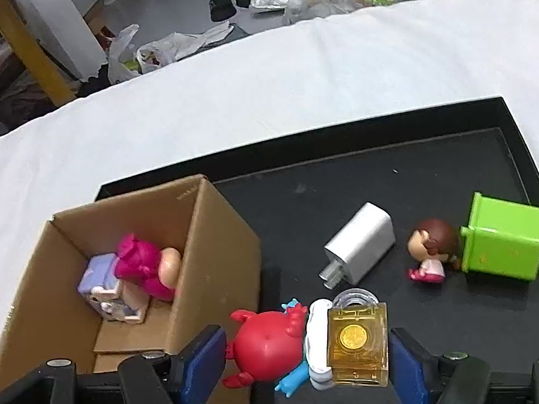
If a divider is placed between the white charger and the green cube at <504, 236>, on which side of it in the image does the white charger end up, left or right?
left
If this photo were printed on thin paper and viewed from the printed side, on which side would the white charger be: left or right?
right
Should a centred tool travel towards or away from the right side of the frame to grab the black tray at <497, 342>?
towards
Looking at this photo's reflection in a mirror, which side of the picture is the black tray at <497, 342> on, right or left?
left
